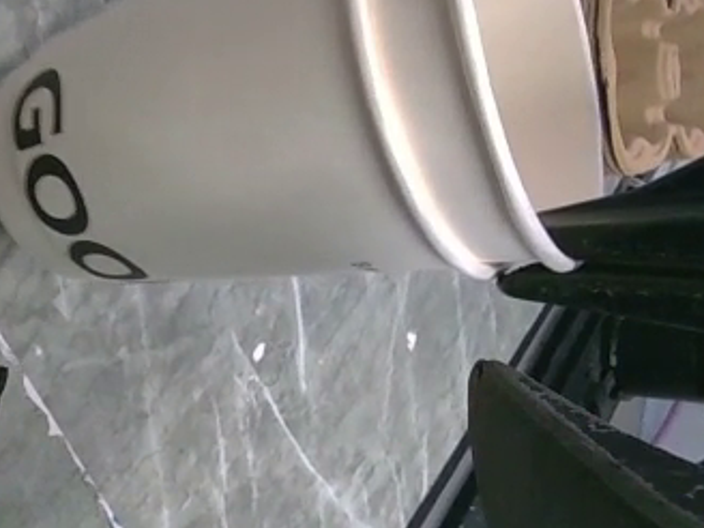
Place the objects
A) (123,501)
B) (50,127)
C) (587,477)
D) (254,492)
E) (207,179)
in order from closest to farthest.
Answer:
(587,477)
(207,179)
(50,127)
(123,501)
(254,492)

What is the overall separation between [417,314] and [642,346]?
22.2 centimetres

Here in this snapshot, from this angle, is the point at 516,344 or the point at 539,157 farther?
the point at 516,344

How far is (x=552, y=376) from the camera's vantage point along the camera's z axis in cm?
52.6

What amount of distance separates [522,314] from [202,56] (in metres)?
0.378

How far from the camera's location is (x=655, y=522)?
8.3 centimetres

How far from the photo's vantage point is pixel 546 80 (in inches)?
7.56

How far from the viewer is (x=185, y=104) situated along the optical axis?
0.515 ft

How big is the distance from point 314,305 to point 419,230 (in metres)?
0.202

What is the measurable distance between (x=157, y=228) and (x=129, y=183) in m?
0.011

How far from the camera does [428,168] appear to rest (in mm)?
138

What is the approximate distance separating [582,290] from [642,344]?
0.435 m

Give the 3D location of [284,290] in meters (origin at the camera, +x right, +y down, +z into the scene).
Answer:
(-0.027, 0.011, 0.331)

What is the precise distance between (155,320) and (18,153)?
97 millimetres

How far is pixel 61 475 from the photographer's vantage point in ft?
0.811

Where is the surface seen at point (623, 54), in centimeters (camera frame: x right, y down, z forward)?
(15.1, -11.7, 49.0)

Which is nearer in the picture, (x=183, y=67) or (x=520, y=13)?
(x=183, y=67)

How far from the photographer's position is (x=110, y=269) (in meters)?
0.197

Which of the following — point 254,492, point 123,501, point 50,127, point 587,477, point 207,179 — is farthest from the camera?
point 254,492

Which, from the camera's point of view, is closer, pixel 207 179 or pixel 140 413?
pixel 207 179

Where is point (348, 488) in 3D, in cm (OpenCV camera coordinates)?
(-0.2, 9.8, 36.7)

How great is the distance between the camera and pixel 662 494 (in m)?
0.090

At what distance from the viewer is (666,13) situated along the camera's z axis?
0.490 m
